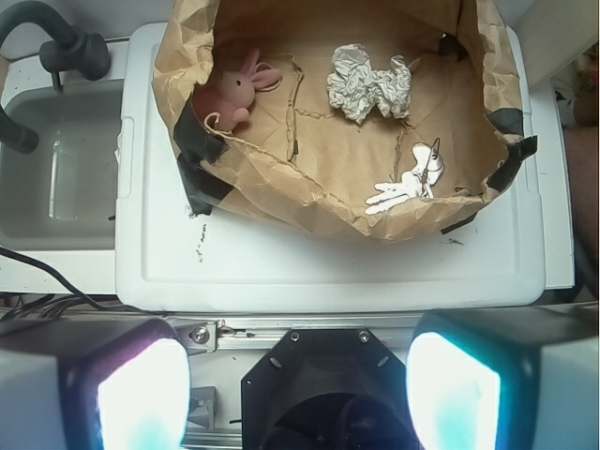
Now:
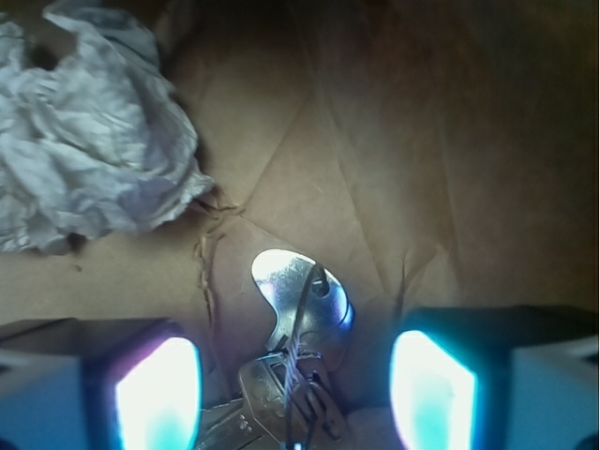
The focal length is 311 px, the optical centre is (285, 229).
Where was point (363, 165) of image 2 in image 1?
[459, 123]
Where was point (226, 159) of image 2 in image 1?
[413, 111]
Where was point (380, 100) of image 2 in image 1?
[469, 103]
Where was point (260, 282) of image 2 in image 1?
[414, 152]
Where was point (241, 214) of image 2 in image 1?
[413, 129]
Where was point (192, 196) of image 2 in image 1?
[407, 114]
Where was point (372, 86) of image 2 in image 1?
[468, 98]
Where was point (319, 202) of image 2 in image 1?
[440, 132]
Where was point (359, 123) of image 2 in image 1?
[461, 109]
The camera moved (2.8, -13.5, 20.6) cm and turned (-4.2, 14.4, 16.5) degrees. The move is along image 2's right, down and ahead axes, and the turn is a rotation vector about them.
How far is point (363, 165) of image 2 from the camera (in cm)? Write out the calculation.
In image 1: (459, 123)
Lens distortion: too large to triangulate
Depth ≈ 10.3 cm
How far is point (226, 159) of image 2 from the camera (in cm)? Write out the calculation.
In image 1: (413, 111)
Lens distortion: small
Corrected for the turn = (413, 111) rotated by (4.2, -14.4, -16.5) degrees = (292, 71)
Parallax in y = 71 − 159 = -88 px
Pixels from centre = 71 − 229 = -158 px
Depth = (focal length × move down − pixels from centre × move ahead) ÷ parallax = (311 × (-13.5) − (-158) × 20.6) ÷ (-88) = (-4198.5 − (-3254.8)) ÷ (-88) = -943.7 ÷ (-88) = 10.7 cm
